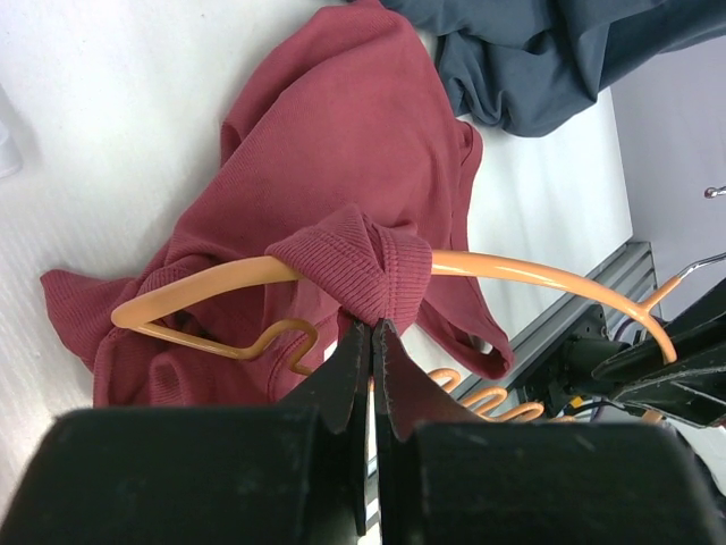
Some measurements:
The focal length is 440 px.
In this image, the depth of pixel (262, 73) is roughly 25.5 centimeters.
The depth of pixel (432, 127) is 32.6 centimeters.
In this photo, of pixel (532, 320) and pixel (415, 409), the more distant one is pixel (532, 320).
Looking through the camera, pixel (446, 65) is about 36.1 centimeters away.
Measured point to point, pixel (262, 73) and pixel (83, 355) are 17.7 centimeters apart.
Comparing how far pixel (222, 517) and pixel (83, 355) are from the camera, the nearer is pixel (222, 517).
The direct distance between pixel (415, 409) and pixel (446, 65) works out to 34.8 centimeters.
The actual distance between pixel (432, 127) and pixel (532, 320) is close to 25.6 centimeters.
